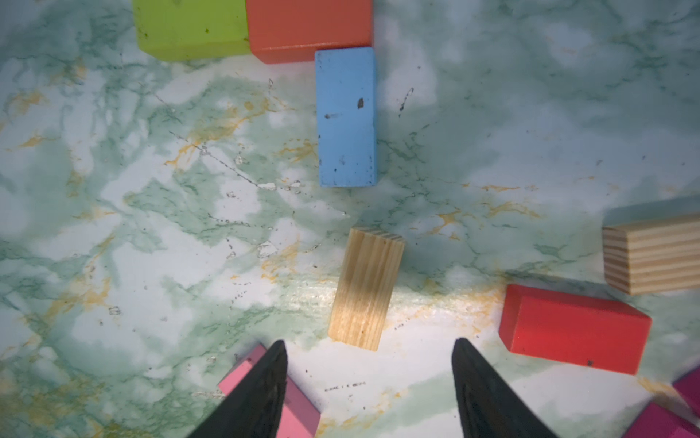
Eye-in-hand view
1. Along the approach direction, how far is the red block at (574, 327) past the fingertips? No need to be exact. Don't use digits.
Two centimetres.
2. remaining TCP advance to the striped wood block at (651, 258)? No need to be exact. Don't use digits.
Three centimetres.
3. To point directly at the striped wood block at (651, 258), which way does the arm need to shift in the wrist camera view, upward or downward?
Up.
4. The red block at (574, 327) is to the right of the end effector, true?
Yes.
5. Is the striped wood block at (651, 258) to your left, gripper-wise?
No.
